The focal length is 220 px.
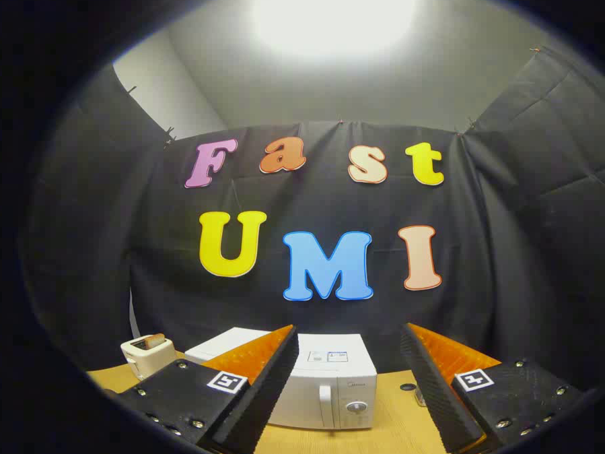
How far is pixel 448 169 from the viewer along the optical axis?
880 mm

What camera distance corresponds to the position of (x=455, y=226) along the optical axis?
769 mm

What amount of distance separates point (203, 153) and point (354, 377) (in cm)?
132.9

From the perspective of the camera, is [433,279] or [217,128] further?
[217,128]

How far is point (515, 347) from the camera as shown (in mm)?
359

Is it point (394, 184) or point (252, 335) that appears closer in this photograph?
point (252, 335)

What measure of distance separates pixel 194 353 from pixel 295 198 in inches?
29.93

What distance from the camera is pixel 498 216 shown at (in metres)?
0.594

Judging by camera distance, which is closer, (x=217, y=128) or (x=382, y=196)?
(x=382, y=196)

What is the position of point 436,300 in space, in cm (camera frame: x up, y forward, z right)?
(-33.1, 69.6, 51.0)

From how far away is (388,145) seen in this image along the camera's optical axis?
39.11 inches

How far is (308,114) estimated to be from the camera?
89.76 inches

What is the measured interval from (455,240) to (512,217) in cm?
27.8

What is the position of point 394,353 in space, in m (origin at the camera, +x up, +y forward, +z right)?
(-0.560, 0.661, 0.328)

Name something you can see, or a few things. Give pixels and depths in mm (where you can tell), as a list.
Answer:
- round dial (354, 408)
- wooden counter (387, 441)
- small toaster (147, 354)
- upright door handle (325, 405): 272 mm

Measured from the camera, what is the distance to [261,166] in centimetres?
103.4

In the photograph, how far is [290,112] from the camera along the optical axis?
2.307m

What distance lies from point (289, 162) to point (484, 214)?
91.5 centimetres
